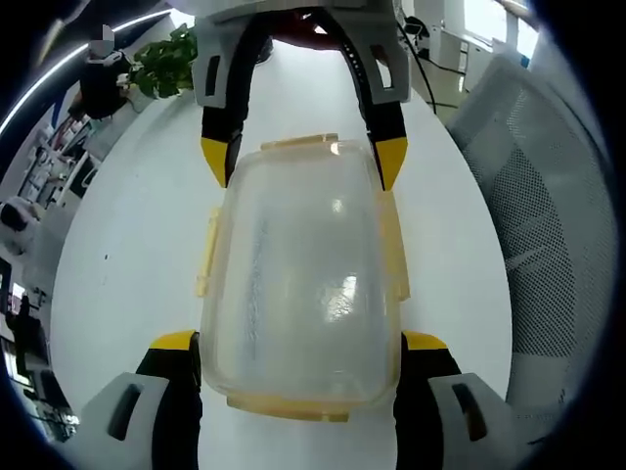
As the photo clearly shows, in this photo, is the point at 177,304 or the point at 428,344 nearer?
the point at 428,344

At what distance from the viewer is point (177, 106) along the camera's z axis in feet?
1.75

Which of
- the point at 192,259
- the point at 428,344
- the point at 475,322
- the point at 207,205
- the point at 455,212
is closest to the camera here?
the point at 428,344

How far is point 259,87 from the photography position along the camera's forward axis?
15.67 inches

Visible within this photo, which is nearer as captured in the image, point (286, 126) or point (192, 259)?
point (192, 259)

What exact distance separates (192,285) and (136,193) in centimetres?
30.8

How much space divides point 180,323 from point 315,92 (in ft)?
1.40

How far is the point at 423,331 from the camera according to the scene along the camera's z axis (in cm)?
13.9

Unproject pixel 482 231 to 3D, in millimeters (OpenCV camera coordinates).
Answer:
(183, -6, 161)

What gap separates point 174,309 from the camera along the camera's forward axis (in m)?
0.19

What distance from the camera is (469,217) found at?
0.17 metres

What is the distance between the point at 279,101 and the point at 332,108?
0.383 feet

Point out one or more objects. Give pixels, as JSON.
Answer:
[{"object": "container", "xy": [298, 274]}]

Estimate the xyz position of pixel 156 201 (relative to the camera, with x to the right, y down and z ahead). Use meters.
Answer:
(-0.263, -0.062, 0.283)

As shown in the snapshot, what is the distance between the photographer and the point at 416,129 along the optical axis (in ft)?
0.78

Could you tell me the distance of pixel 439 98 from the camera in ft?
4.83

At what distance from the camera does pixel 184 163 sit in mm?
309

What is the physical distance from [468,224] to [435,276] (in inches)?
2.84
